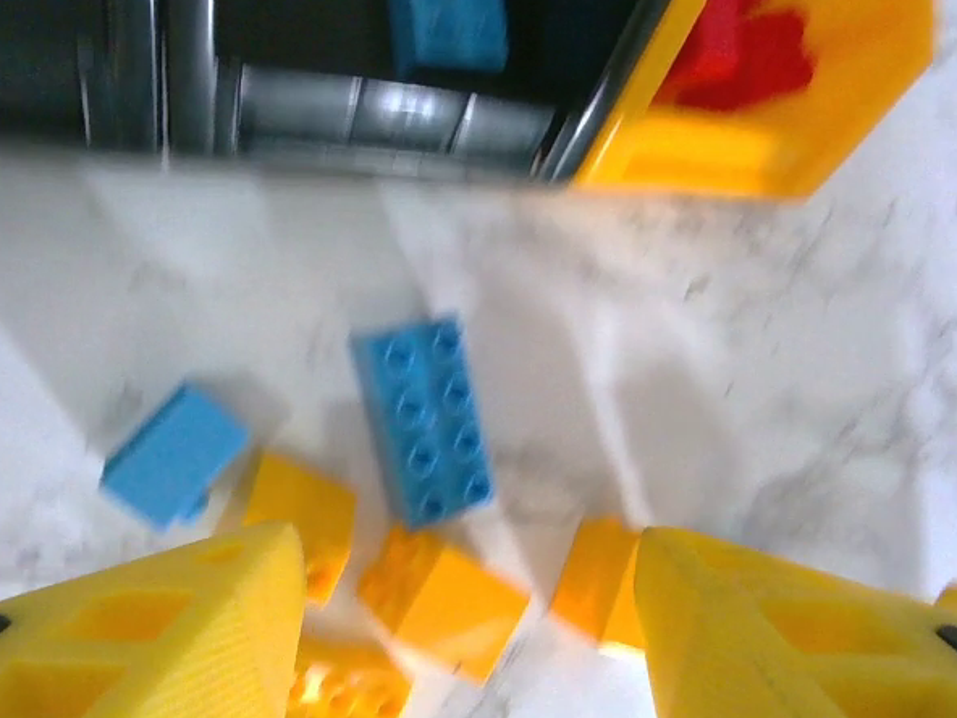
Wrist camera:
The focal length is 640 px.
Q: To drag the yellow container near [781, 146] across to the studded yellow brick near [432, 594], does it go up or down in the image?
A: Down.
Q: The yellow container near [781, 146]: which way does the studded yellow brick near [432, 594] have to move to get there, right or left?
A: Right.
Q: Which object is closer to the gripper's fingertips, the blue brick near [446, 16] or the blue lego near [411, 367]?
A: The blue lego.
